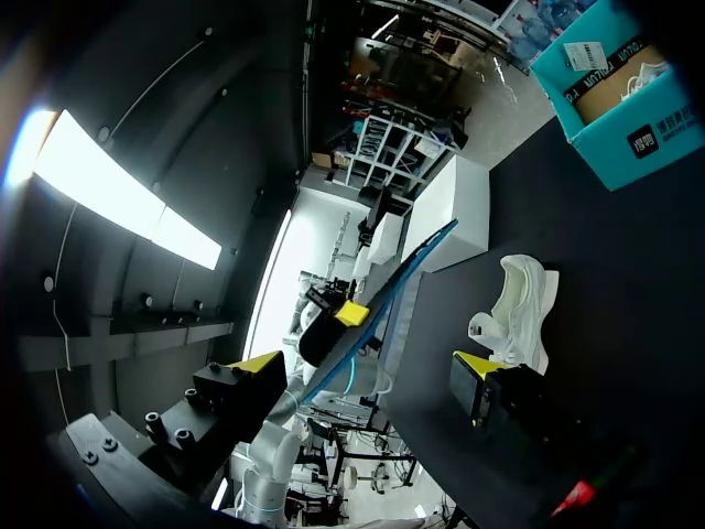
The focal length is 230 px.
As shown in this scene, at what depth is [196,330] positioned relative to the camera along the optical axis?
2.77 meters

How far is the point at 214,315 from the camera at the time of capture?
4035 millimetres

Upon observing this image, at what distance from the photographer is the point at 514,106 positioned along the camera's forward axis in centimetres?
160.3

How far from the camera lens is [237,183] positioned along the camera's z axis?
3.58 meters

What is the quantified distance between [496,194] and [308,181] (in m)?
5.25

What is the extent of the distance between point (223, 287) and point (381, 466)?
4.41m

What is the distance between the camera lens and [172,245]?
134.3cm

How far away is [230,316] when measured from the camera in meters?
4.39

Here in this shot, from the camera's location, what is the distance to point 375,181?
16.756 feet

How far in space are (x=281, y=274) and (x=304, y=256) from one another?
0.66 m

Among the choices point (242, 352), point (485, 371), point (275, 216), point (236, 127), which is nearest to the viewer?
point (485, 371)

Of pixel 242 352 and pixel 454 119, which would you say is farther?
pixel 242 352

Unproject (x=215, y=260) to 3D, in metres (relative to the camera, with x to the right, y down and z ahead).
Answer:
(-1.733, -0.121, 2.194)

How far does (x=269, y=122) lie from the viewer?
3314 mm

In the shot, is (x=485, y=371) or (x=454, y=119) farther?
(x=454, y=119)

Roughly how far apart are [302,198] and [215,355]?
4.22 metres

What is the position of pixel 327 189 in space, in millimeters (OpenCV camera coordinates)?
(-976, -1935, 5148)

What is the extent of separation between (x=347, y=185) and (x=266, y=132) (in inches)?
87.98

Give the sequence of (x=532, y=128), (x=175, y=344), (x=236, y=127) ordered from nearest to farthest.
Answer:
(x=532, y=128) → (x=175, y=344) → (x=236, y=127)

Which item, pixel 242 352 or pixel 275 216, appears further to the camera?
pixel 275 216

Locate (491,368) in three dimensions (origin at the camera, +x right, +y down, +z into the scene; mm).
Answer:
(51, 40, 80)

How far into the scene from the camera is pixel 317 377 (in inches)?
7.92

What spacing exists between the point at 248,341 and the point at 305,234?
8.790 ft
